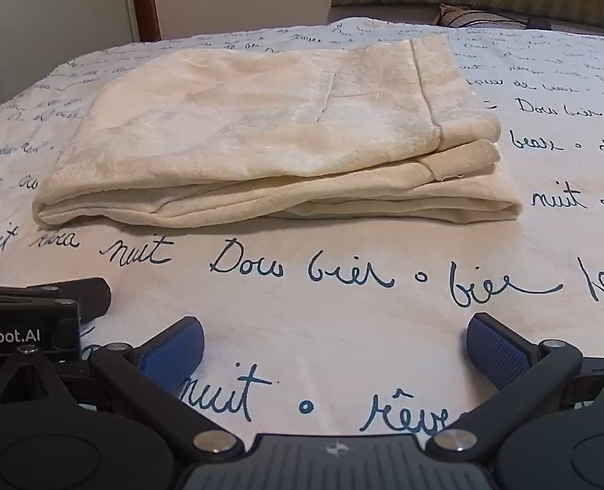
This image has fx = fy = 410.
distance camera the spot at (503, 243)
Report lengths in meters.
Roughly 0.170 meters.
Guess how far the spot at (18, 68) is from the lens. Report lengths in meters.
About 0.861 meters from the camera.
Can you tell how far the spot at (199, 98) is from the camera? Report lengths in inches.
I'd estimate 10.9 inches.
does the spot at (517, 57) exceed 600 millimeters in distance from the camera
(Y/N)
N.
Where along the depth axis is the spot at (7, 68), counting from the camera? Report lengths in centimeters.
Looks like 81.8 centimeters.
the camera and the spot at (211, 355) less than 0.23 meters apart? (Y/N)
Y.
